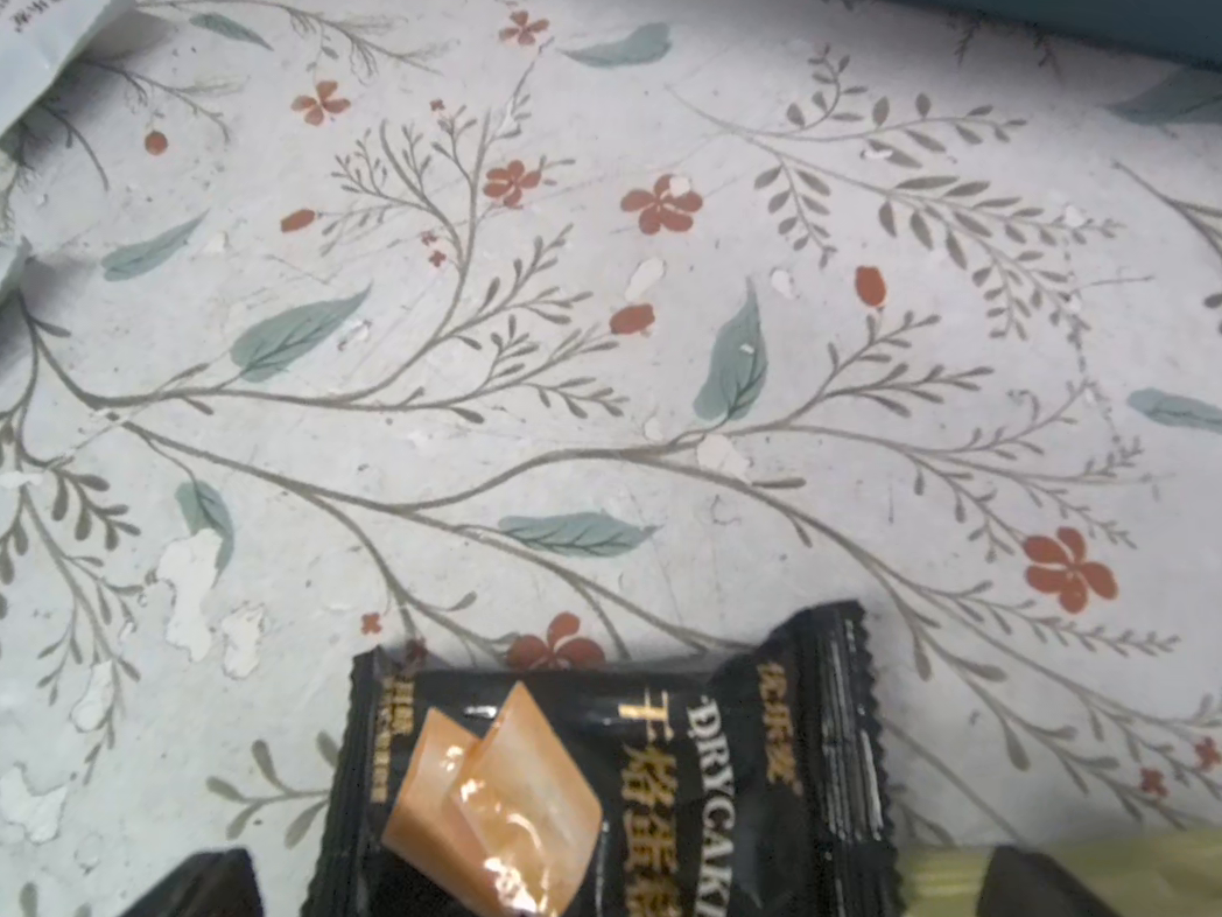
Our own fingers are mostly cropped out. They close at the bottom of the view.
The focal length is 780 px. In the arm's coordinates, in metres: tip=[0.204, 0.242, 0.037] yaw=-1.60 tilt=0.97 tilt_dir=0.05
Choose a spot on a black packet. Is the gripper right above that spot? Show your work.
Black packet: at (573, 812)
Going straight down, the gripper lands at: (630, 905)
Offset right in the image: about -0.008 m
Offset up in the image: about 0.011 m
Image right, in the arm's axes = (cos(yaw), sin(yaw)) = (cos(-1.60), sin(-1.60)) = (-0.029, -1.000)
Image up, in the arm's axes = (-sin(yaw), cos(yaw)) = (1.000, -0.029)
Move = offset right * image right + offset up * image up = -0.008 * (-0.029, -1.000) + 0.011 * (1.000, -0.029) = (0.011, 0.008) m
New position = tip + move = (0.204, 0.242) + (0.011, 0.008) = (0.215, 0.250) m
Distance to move = sqrt(0.011^2 + 0.008^2) = 0.014 m
Lined up (within 0.02 m)? 0.014 < 0.02, so yes
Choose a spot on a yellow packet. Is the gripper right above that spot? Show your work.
Yellow packet: at (1217, 874)
Going straight down, the gripper lands at: (630, 905)
Offset right in the image: about 0.078 m
Offset up in the image: about 0.004 m
Image right, in the arm's axes = (cos(yaw), sin(yaw)) = (cos(-1.60), sin(-1.60)) = (-0.029, -1.000)
Image up, in the arm's axes = (-sin(yaw), cos(yaw)) = (1.000, -0.029)
Move = offset right * image right + offset up * image up = 0.078 * (-0.029, -1.000) + 0.004 * (1.000, -0.029) = (0.002, -0.078) m
New position = tip + move = (0.204, 0.242) + (0.002, -0.078) = (0.206, 0.164) m
Distance to move = sqrt(0.002^2 + (-0.078)^2) = 0.078 m
Lined up (within 0.02 m)? 0.078 >= 0.02, so no
